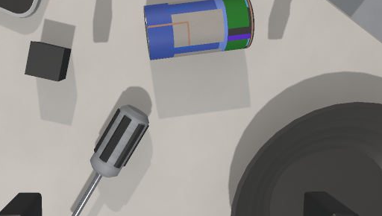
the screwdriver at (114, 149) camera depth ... 7.7 inches.
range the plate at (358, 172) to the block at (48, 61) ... 8.8 inches.
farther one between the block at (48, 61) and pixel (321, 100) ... Pixel (321, 100).
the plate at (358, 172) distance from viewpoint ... 9.7 inches.
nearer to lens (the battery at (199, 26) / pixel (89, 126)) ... The battery at (199, 26).
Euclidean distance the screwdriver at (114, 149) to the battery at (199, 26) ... 3.6 inches.
